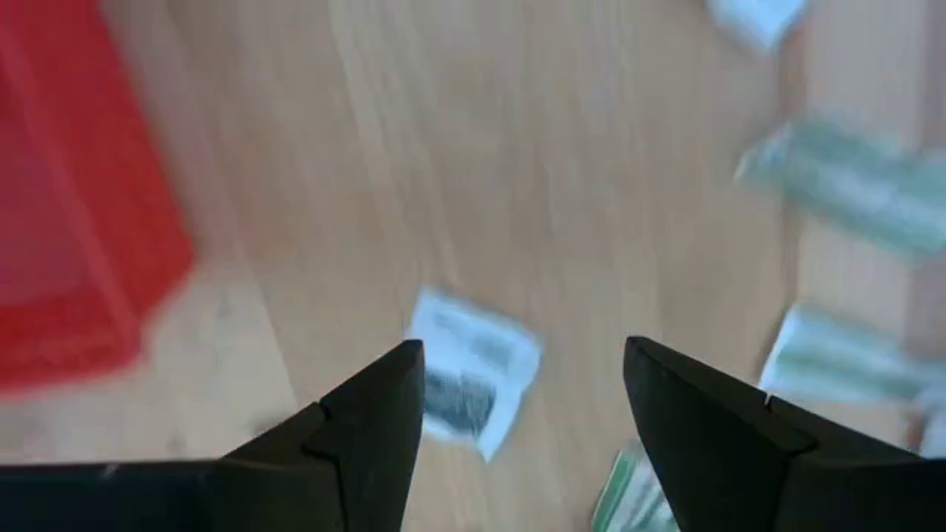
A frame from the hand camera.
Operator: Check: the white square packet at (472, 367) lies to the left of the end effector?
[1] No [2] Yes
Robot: [2] Yes
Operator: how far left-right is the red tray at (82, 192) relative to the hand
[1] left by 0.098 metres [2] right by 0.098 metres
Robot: [1] left by 0.098 metres
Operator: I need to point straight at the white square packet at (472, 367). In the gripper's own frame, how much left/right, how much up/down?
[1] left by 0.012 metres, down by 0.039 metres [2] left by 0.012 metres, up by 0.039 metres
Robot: [1] left by 0.012 metres, down by 0.039 metres
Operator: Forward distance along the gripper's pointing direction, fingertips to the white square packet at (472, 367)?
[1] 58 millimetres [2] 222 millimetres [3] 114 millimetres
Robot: [1] 58 millimetres
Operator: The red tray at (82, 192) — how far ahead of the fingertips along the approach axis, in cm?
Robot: 0.8 centimetres
